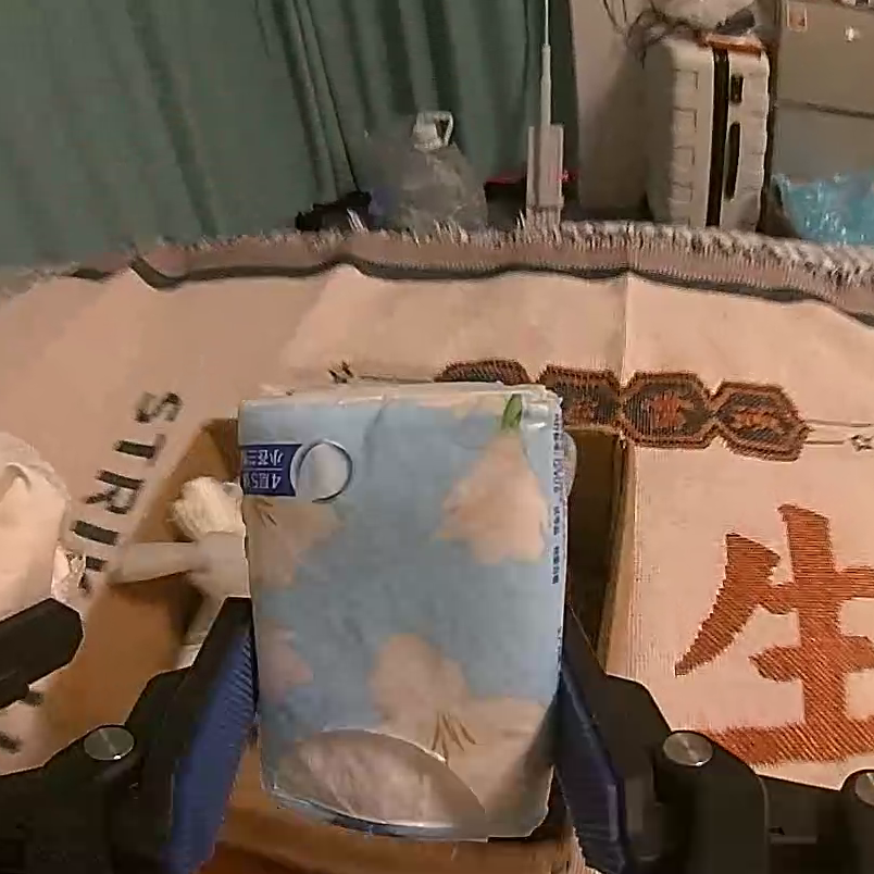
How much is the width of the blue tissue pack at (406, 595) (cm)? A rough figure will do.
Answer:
About 5 centimeters
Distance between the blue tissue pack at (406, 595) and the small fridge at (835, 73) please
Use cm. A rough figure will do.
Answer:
About 183 centimeters
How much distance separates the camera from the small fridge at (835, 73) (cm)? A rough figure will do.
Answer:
About 122 centimeters
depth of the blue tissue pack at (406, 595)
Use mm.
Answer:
About 101 millimeters
